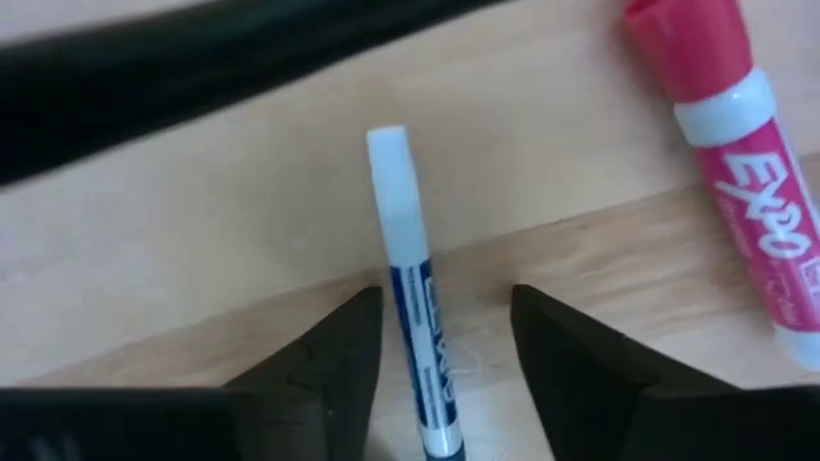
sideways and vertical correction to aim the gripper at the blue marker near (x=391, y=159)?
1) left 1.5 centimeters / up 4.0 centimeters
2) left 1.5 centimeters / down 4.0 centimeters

1)

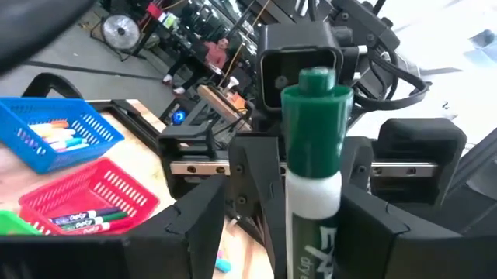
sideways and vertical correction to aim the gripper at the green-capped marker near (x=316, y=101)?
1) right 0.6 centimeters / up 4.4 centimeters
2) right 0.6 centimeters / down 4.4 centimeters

1)

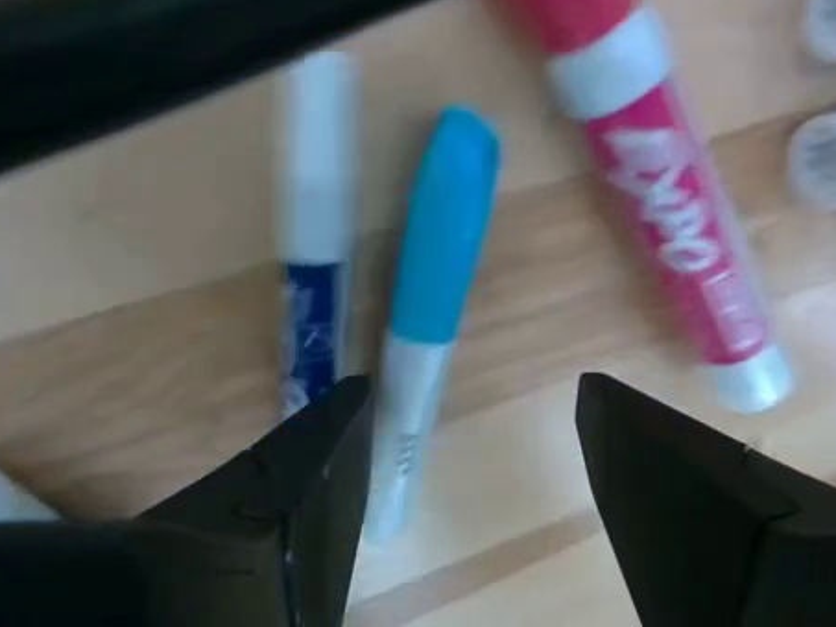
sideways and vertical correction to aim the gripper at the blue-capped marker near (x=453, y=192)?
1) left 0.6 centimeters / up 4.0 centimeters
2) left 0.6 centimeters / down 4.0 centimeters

1)

